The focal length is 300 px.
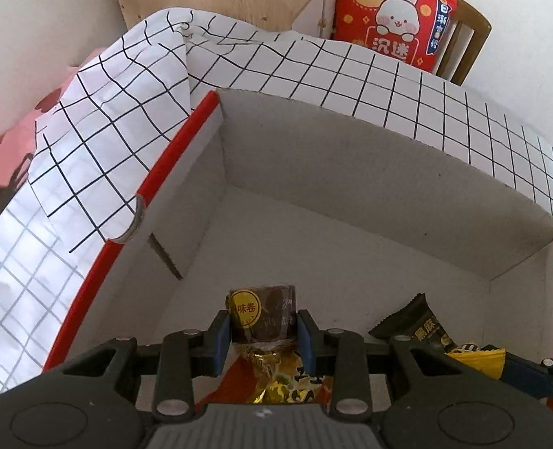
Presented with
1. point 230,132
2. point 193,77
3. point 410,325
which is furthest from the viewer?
point 193,77

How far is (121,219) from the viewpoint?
0.863 ft

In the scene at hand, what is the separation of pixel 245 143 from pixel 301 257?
0.10 m

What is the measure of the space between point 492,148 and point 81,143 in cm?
50.0

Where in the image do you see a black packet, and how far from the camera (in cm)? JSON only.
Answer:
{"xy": [415, 327], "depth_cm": 19.4}

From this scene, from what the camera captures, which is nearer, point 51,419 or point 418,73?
point 51,419

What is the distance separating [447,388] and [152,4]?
2.040ft

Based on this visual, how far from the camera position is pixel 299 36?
0.41 meters

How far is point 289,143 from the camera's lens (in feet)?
0.70

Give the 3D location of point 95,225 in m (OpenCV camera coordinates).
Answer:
(-0.172, -0.002, 0.256)

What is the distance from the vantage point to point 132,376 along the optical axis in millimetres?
73

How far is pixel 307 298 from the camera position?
0.760 feet

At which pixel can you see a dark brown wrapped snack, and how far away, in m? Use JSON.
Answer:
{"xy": [263, 313], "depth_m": 0.129}

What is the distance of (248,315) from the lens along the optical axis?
0.13 meters

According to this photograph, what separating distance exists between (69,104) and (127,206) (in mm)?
186

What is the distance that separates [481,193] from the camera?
0.576ft

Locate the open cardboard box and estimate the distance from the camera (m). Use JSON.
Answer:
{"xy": [388, 201], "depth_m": 0.221}

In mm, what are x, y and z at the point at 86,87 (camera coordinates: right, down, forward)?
(-248, -188, 318)

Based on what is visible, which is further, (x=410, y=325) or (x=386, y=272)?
(x=386, y=272)

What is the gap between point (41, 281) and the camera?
0.729 feet
